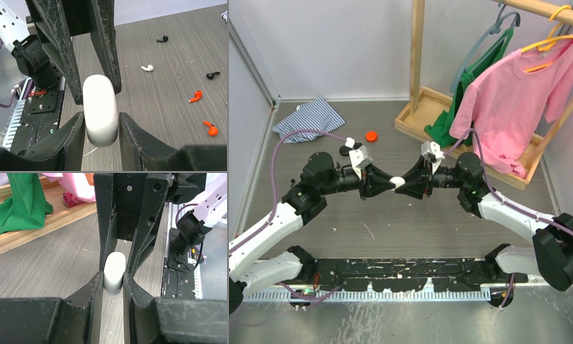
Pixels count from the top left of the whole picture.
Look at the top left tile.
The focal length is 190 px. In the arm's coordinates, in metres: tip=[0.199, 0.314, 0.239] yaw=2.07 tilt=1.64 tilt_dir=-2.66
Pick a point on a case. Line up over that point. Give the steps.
Case: at (101, 105)
Going straight down, the gripper lands at: (101, 115)
Offset right in the image: about 0.006 m
Offset up in the image: about -0.017 m (as if seen from straight overhead; perspective puts the point's pixel above the landing spot)
Image right, in the arm's axes = (cos(yaw), sin(yaw)) = (cos(2.07), sin(2.07)) = (-0.479, 0.878)
Image up, in the arm's axes = (-sin(yaw), cos(yaw)) = (-0.878, -0.479)
Move = offset right * image right + offset up * image up = 0.006 * (-0.479, 0.878) + (-0.017) * (-0.878, -0.479) = (0.012, 0.013) m
Goal = tip + move = (0.199, 0.314) + (0.012, 0.013) = (0.211, 0.327) m
Length of the move = sqrt(0.012^2 + 0.013^2) = 0.018 m
Lined up to begin with (within 0.02 m)? 0.018 < 0.02, so yes
